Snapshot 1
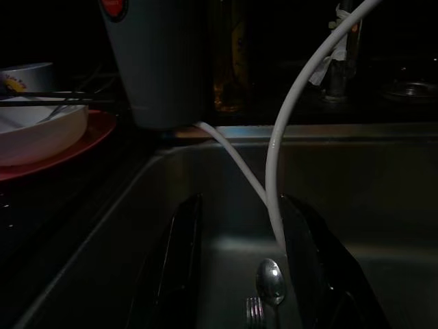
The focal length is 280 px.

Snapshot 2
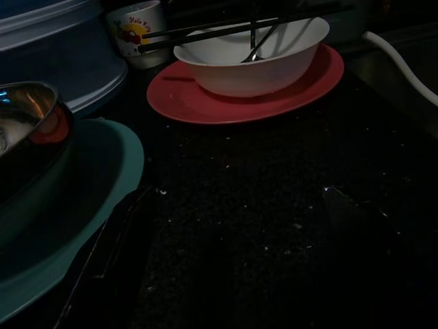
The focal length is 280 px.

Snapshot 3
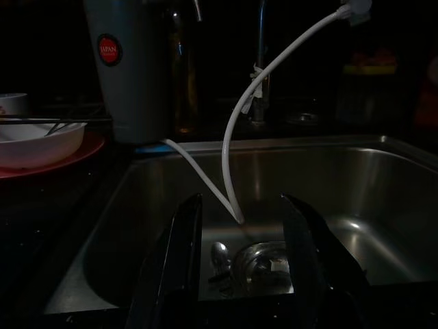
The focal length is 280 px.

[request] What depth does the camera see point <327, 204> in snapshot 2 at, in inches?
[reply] around 4.1 inches
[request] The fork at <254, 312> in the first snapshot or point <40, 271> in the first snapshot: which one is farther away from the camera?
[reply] the fork at <254, 312> in the first snapshot
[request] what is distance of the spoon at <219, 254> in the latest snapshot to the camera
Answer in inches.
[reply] around 21.6 inches
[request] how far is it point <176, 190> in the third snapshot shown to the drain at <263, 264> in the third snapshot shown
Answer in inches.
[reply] around 8.4 inches
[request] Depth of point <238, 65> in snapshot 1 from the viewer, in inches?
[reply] around 15.7 inches
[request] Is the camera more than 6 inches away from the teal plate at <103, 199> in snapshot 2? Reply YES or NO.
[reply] YES
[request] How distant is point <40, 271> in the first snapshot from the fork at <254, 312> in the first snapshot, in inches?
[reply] around 11.1 inches
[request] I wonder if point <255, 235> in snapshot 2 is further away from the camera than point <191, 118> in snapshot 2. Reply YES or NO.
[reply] NO
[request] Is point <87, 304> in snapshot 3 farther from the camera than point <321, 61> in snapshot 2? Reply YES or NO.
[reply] NO
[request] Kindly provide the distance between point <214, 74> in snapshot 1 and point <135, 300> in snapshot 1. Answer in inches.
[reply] around 14.6 inches
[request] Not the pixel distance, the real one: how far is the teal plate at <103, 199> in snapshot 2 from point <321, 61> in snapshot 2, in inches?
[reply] around 10.3 inches
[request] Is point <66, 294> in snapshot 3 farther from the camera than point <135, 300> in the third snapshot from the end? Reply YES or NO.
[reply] YES
